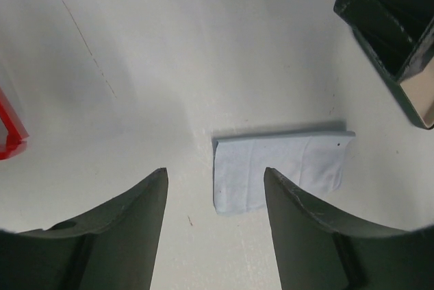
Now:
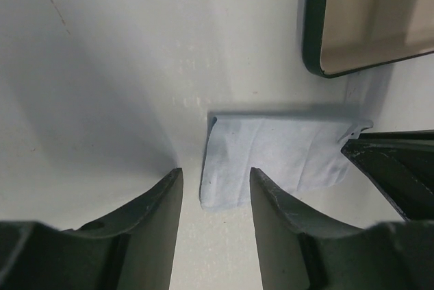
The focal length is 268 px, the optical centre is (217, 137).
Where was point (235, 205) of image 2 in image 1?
[245, 210]
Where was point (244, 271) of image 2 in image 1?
[263, 273]
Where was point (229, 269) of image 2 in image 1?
[249, 269]
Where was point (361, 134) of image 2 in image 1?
[348, 144]
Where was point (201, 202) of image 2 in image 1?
[216, 208]
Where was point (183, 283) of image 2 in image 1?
[210, 280]
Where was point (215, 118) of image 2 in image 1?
[217, 142]
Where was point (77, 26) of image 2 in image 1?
[121, 93]
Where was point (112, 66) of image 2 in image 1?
[143, 114]
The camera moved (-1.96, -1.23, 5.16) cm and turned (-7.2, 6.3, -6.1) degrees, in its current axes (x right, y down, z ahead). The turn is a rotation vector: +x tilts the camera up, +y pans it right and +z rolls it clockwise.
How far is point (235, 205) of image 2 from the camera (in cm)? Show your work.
Match in image 1: (245, 210)
Lens distortion: small
Without the rotation = (245, 210) rotated by (7.2, -6.3, 6.1) degrees = (209, 176)
Disparity in y = 176 − 205 = -29 px
Pixels from centre = 176 − 137 = 39 px
Depth = (focal length × move down − pixels from centre × move ahead) ÷ disparity = (268 × (-1.23) − 39 × 5.16) ÷ (-29) = (-329.64 − 201.24) ÷ (-29) = -530.88 ÷ (-29) = 18.3 cm
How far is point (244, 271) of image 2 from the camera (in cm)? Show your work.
Match in image 1: (263, 273)
Lens distortion: small
Without the rotation = (263, 273) rotated by (7.2, -6.3, 6.1) degrees = (219, 234)
Disparity in y = 234 − 271 = -37 px
Pixels from centre = 234 − 137 = 97 px
Depth = (focal length × move down − pixels from centre × move ahead) ÷ disparity = (268 × (-1.23) − 97 × 5.16) ÷ (-37) = (-329.64 − 500.52) ÷ (-37) = -830.16 ÷ (-37) = 22.4 cm
